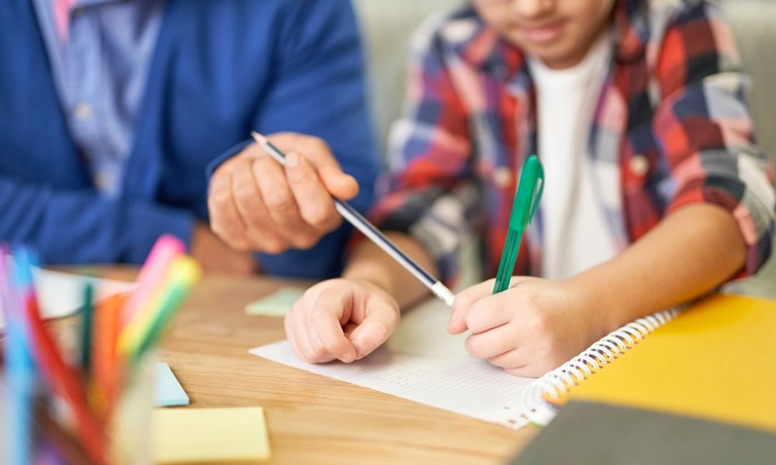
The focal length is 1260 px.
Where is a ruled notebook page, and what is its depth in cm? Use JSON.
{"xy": [424, 369], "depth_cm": 83.0}
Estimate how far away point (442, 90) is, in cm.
122.2
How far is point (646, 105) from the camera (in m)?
1.129
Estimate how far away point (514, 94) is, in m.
1.195
